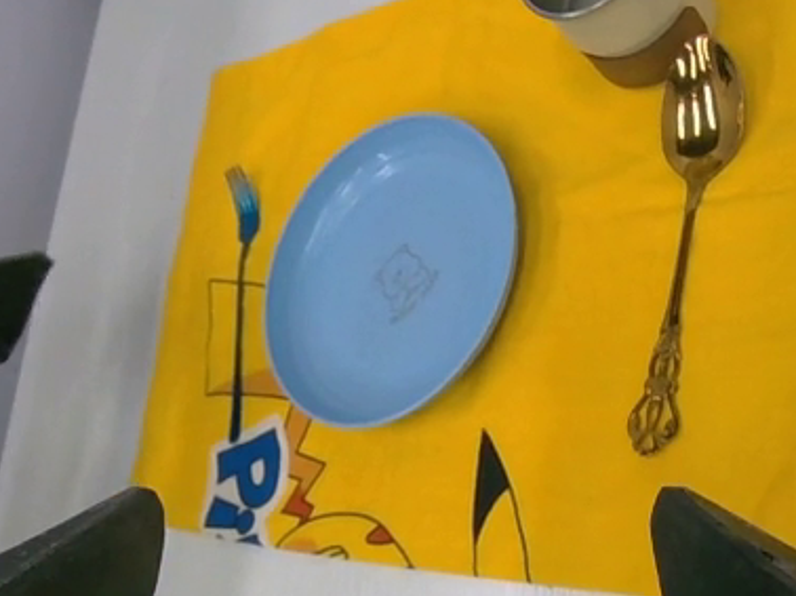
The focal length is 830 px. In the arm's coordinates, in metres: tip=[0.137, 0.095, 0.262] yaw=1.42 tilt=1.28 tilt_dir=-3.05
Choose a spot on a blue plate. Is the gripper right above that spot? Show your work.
Blue plate: pixel (399, 241)
Where the gripper would land: (793, 587)
Error right in the picture ≈ -0.209 m
Error up in the picture ≈ 0.223 m
Picture right, in the arm's axes = (cos(yaw), sin(yaw)) = (cos(1.42), sin(1.42)) = (0.150, 0.989)
Picture up, in the arm's axes = (-sin(yaw), cos(yaw)) = (-0.989, 0.150)
Move = error right · picture right + error up · picture up = -0.209 · (0.150, 0.989) + 0.223 · (-0.989, 0.150) = (-0.252, -0.173) m
Target = tip + move = (0.137, 0.095) + (-0.252, -0.173) = (-0.115, -0.078) m
Length of the move = √((-0.252)² + (-0.173)²) = 0.306 m
Lined up (within 0.02 m)? 0.306 ≥ 0.02, so no
